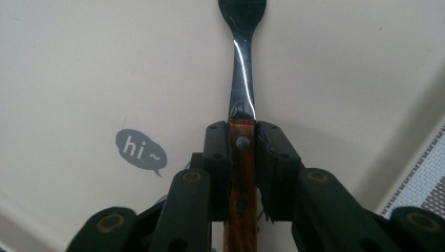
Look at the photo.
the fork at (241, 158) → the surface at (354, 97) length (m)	0.067
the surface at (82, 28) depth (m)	0.128
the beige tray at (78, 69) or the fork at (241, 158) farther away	beige tray
